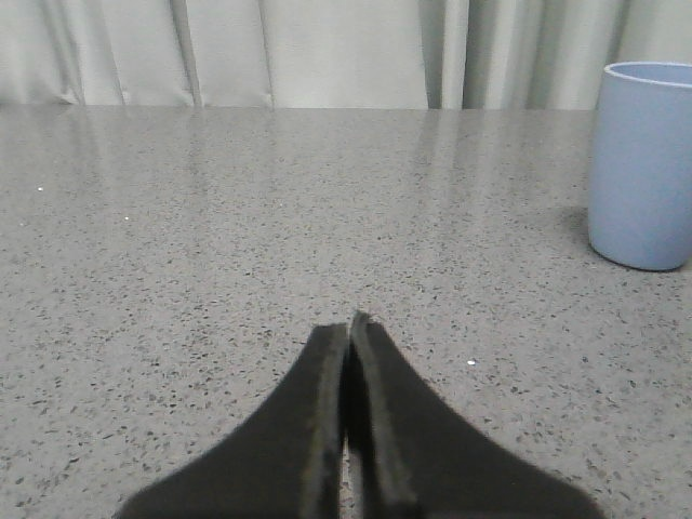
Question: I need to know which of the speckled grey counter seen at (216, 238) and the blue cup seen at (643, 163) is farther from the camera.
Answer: the speckled grey counter

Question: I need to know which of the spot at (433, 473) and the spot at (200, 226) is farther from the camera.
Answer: the spot at (200, 226)

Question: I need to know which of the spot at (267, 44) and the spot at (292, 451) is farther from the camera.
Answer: the spot at (267, 44)

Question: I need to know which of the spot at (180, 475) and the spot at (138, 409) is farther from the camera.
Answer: the spot at (138, 409)

